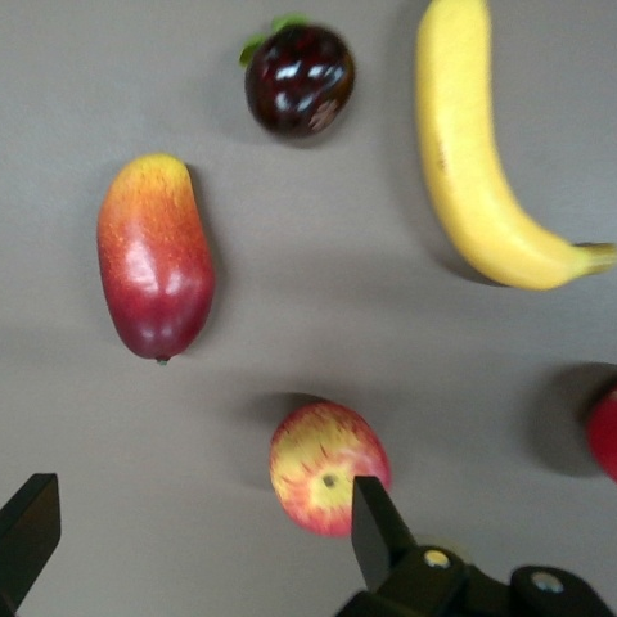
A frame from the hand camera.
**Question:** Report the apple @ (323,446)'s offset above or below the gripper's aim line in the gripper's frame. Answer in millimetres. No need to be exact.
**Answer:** down 23

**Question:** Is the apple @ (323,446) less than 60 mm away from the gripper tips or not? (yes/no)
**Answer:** no

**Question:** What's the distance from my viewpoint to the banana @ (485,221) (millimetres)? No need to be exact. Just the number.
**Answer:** 276

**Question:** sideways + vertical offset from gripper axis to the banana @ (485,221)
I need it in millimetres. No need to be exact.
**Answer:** right 149; up 103

